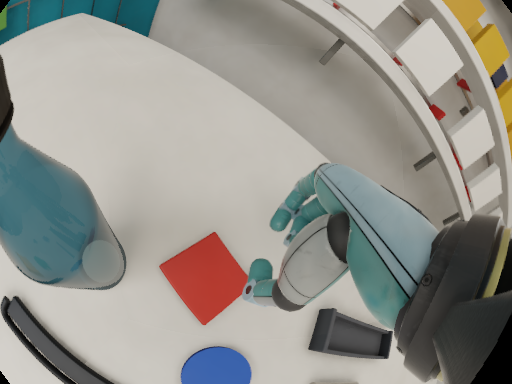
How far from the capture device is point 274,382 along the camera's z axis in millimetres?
167

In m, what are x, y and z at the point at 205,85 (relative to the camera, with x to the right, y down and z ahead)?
(-0.127, -0.268, 0.409)

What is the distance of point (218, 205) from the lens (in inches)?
10.75

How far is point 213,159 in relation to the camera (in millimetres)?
310

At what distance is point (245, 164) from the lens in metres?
0.342

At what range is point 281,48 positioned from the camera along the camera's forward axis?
3.105ft

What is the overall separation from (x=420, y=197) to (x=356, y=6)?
5.160 feet

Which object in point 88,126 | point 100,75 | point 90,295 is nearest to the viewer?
point 90,295

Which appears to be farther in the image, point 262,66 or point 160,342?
point 262,66

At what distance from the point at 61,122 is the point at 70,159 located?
0.093 m

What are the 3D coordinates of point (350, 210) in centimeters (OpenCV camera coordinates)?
(4.4, 0.9, 8.0)

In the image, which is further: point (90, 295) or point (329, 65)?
point (329, 65)

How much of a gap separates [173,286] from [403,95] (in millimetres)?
835

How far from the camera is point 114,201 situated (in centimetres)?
19.3

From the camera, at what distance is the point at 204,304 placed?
18.9 centimetres

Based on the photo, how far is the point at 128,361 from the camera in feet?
0.362

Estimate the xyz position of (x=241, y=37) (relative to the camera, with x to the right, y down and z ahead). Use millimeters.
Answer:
(-97, -1038, 963)

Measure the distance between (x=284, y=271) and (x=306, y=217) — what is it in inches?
3.52

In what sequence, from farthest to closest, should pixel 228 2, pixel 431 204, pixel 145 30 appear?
1. pixel 431 204
2. pixel 145 30
3. pixel 228 2

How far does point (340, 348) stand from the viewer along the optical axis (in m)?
0.235

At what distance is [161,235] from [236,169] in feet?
0.559

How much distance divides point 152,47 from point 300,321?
0.768 m

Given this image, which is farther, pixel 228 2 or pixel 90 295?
pixel 228 2
